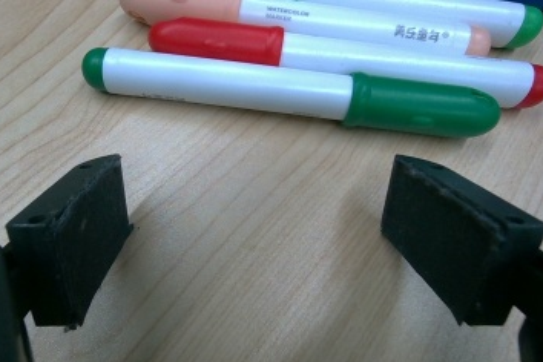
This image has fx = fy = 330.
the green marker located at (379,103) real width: 1.3 centimetres.
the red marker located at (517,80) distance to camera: 10.7 centimetres.
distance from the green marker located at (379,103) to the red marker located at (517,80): 4.8 centimetres.
